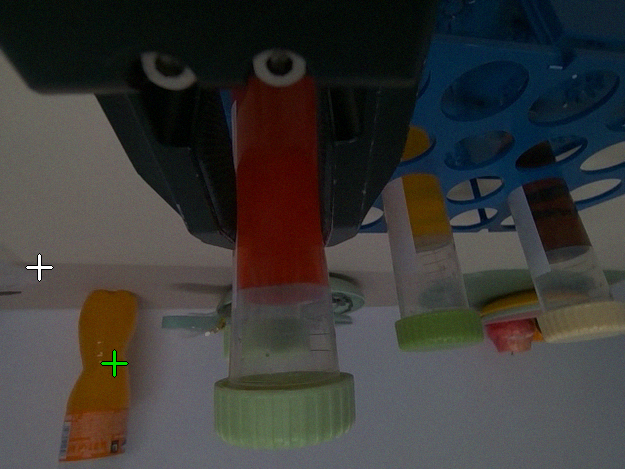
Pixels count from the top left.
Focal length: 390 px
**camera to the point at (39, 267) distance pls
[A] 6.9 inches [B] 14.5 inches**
B

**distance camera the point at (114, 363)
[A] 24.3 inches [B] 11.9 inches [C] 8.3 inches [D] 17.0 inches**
D

